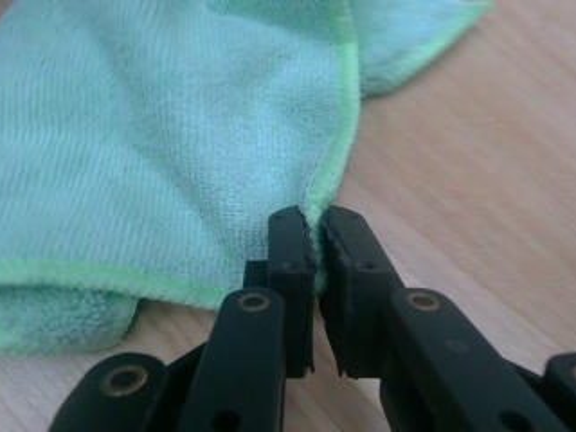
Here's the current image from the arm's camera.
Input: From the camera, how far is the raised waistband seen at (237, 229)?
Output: I don't see any raised waistband in this image.
